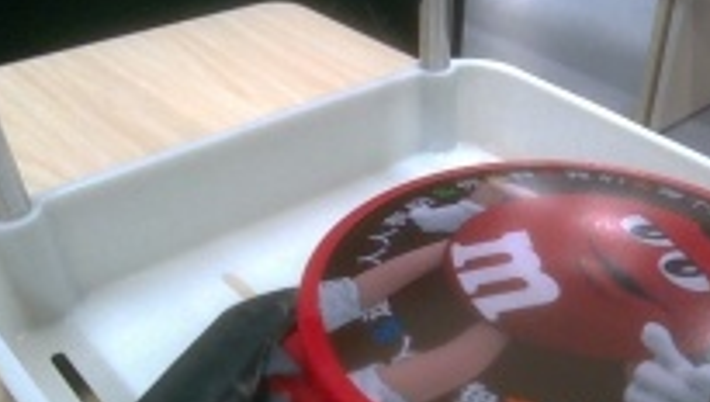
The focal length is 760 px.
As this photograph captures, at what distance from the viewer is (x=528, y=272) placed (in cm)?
8.4

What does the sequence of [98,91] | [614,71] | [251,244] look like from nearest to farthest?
[251,244] → [98,91] → [614,71]

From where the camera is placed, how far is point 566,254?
8.6 centimetres

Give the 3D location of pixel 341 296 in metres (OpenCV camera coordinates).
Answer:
(-0.001, 0.011, 0.084)

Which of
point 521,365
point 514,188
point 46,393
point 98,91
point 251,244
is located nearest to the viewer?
point 521,365

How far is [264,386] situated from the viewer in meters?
0.079

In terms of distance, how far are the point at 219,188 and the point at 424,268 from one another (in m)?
0.191

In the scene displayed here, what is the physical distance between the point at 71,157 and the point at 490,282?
36.1 centimetres

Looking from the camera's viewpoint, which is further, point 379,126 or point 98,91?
point 98,91

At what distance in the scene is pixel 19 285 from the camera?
9.22 inches

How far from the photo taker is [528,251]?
0.285 ft

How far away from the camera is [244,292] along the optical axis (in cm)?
25.3

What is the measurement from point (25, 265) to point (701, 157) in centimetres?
21.0

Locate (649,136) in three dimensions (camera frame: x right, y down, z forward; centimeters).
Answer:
(10.2, -2.3, 25.3)

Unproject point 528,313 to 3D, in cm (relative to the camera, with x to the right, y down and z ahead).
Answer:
(1.8, 1.2, 7.8)

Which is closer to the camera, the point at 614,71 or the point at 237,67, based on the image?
the point at 237,67

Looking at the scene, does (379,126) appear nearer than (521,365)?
No

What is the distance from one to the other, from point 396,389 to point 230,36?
0.488 m

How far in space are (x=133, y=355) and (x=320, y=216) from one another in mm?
84

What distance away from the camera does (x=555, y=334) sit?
2.94 inches

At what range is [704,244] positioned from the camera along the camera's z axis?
0.087 meters

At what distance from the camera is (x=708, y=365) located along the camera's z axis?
0.069 m
